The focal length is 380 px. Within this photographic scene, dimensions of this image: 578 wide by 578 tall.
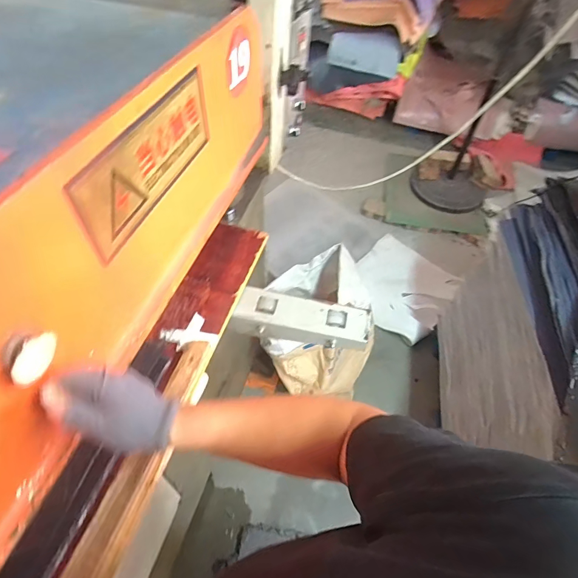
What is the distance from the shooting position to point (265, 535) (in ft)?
3.878

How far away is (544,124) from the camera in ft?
7.456

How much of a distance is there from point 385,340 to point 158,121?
4.681 feet

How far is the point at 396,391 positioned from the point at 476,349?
476 mm

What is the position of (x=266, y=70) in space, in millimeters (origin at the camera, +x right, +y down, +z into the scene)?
(-44, -426, 731)

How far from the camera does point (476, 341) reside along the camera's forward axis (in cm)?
128.1

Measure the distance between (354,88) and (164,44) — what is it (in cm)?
231.4

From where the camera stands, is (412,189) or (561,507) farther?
(412,189)

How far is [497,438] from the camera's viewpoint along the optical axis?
3.357 ft

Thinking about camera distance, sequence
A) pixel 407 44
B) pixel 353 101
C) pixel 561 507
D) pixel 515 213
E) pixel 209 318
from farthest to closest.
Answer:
pixel 353 101, pixel 407 44, pixel 515 213, pixel 209 318, pixel 561 507

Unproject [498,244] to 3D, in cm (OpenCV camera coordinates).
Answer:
(69.9, -14.7, 125.1)

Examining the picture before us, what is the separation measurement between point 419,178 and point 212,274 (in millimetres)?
1813

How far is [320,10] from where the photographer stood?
221.3cm

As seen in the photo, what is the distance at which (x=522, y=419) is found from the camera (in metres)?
0.925

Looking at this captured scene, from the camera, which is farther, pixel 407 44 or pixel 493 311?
pixel 407 44

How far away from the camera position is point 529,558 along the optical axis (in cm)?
15.6

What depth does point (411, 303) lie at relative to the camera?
1.773 meters

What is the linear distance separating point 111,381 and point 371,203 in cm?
190.8

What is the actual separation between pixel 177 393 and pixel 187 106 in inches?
15.32

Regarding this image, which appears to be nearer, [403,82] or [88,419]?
[88,419]

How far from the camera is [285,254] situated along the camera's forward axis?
182.9 centimetres

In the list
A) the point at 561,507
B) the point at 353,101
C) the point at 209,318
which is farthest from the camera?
the point at 353,101

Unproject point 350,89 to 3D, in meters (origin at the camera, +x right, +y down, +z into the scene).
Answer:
(0.415, -1.343, 2.530)
